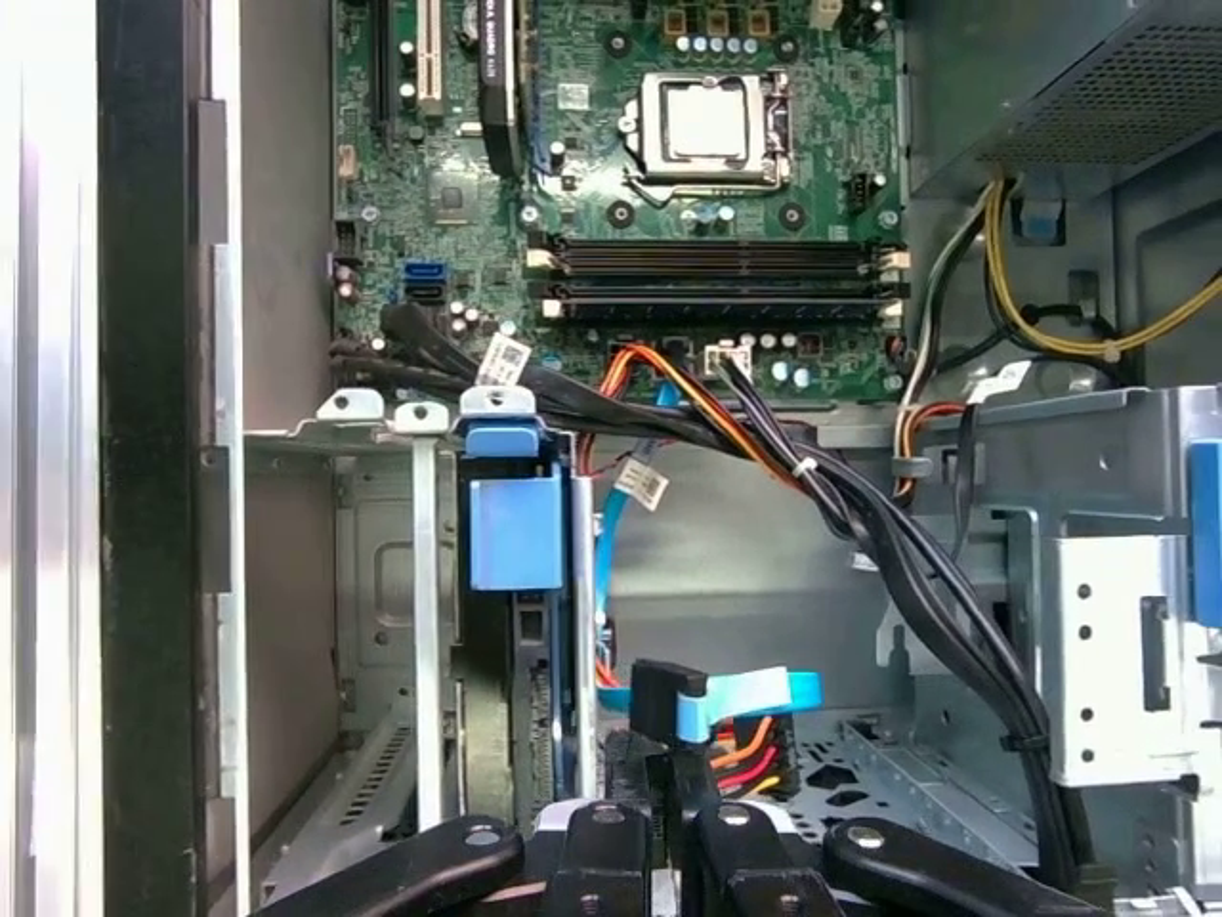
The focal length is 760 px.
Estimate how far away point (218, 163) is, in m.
0.164
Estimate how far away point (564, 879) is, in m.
0.092
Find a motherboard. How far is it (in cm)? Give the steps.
Location: (579, 176)
Opposite edges: (337, 203), (900, 203)
Apparent size = 900 - 337 = 563 px
Physical size ≈ 24.4 cm
Distance = focal length × physical size / apparent size = 760 × 24.4 / 563 = 32.9 cm
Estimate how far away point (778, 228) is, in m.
0.329
